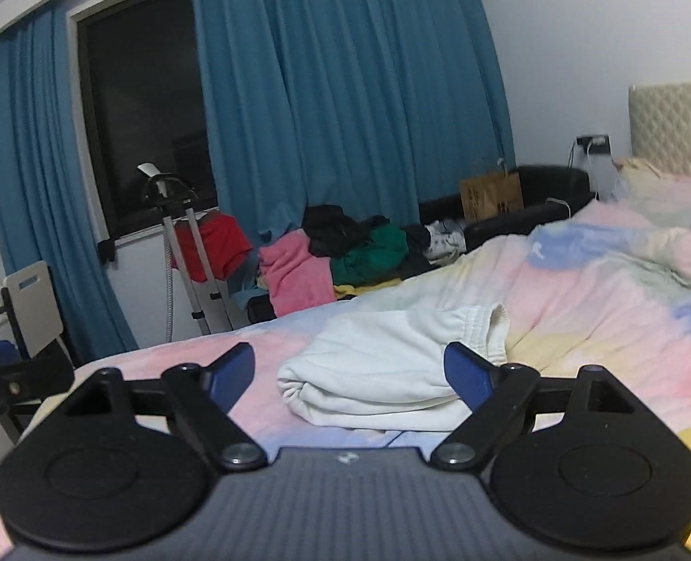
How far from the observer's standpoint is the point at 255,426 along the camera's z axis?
20.12 inches

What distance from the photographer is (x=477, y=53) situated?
1645mm

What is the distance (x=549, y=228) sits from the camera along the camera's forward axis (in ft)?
2.939

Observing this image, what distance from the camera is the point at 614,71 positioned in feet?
3.109

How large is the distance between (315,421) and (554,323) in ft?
1.437

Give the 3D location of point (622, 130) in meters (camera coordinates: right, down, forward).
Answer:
(1.078, -0.573, 1.034)

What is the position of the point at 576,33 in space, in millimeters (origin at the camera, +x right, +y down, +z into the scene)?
(965, -1022, 1038)

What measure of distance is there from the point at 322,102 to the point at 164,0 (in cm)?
125.4

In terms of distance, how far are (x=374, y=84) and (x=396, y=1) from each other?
52.1 centimetres

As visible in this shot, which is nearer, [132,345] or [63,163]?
[63,163]

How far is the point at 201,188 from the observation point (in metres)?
1.849

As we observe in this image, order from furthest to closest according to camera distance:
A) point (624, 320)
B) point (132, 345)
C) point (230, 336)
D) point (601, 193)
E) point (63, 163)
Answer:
point (132, 345) → point (63, 163) → point (601, 193) → point (230, 336) → point (624, 320)

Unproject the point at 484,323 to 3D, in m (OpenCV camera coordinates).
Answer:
(0.178, 0.055, 0.446)

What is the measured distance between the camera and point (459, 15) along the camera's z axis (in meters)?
1.557

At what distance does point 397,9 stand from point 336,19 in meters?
0.329

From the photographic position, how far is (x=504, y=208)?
1559 mm

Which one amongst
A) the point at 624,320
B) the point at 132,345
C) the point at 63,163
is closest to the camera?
the point at 624,320

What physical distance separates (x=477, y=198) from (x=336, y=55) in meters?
1.011

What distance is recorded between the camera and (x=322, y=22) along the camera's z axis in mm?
1555

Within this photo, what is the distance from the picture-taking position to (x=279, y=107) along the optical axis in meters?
1.655

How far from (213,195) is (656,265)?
1.890 metres

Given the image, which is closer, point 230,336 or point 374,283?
point 230,336
